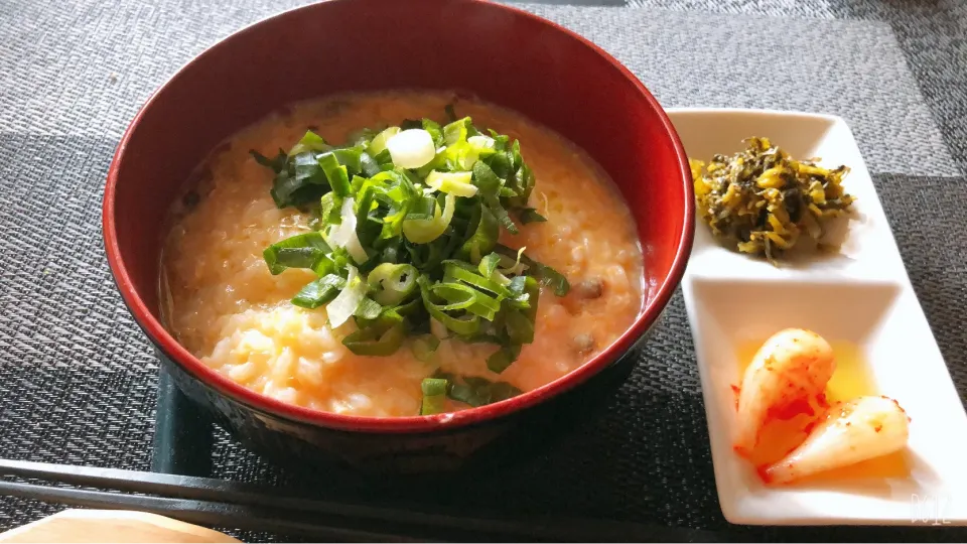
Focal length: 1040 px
<question>length the egg rice porridge at 399,257 please
Use inches.</question>
<answer>4</answer>
